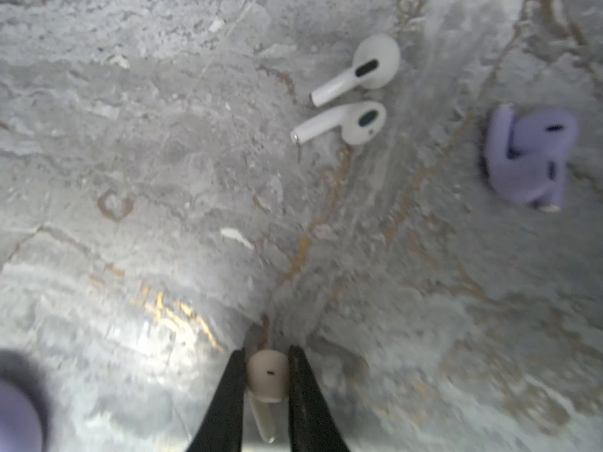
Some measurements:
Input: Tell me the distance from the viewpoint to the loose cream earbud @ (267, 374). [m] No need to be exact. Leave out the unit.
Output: 0.08
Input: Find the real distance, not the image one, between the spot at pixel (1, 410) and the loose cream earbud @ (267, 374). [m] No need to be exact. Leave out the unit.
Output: 0.10
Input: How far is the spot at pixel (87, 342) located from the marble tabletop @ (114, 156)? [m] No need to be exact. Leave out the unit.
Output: 0.07
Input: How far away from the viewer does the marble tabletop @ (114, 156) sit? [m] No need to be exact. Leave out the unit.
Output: 0.09
